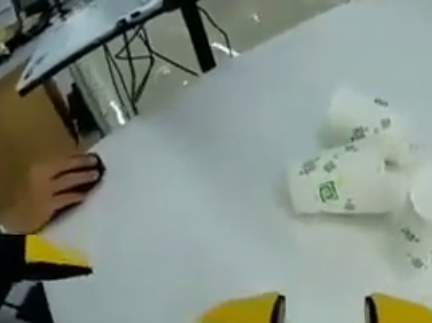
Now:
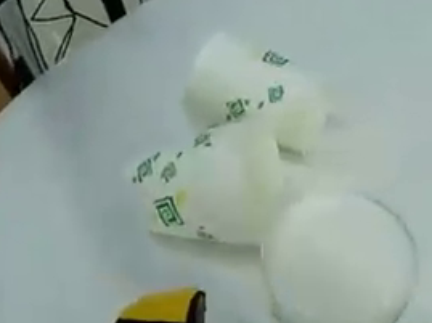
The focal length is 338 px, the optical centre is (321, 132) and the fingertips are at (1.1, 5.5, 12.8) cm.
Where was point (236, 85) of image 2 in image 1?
[358, 118]
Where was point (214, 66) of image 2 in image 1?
[342, 105]
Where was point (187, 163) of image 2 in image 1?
[342, 161]
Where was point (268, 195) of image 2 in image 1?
[391, 188]
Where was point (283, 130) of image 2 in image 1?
[386, 153]
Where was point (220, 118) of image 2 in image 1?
[347, 139]
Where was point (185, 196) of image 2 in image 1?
[344, 181]
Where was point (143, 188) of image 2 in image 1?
[309, 178]
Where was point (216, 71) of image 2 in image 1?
[344, 108]
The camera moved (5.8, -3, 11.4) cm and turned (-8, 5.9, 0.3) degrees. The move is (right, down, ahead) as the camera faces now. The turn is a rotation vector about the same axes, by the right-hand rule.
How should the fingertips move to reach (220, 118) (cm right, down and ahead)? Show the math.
Same point in image 1: (347, 139)
Lens distortion: small
With the camera's turn undone = (347, 139) rotated by (8, -5.9, -0.3) degrees = (312, 92)
Parallax in x = 312 - 220 = 92 px
Pixels from centre = 312 - 321 = -9 px
Depth = (focal length * move right - pixels from centre * move ahead) / parallax = (338 * 5.8 - (-9) * 11.4) / 92 = (1960.4 - (-102.6)) / 92 = 2063 / 92 = 22.4 cm
Right of the camera ≈ -6.9 cm
Down from the camera ≈ -1.0 cm
Offset = (right, down, depth) - fingertips = (-6.9, -1.0, 22.4) - (1.1, 5.5, 12.8) = (-8.0, -6.5, 9.6) cm
Between the fingers? no
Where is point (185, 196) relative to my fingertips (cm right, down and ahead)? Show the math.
Same point in image 1: (344, 181)
Lens distortion: too large to triangulate
Depth by eye ≈ 15.8 cm
Right of the camera ≈ -6.8 cm
Down from the camera ≈ 3.2 cm
Offset = (right, down, depth) - fingertips = (-6.8, 3.2, 15.8) - (1.1, 5.5, 12.8) = (-7.9, -2.3, 3.0) cm
Between the fingers? no
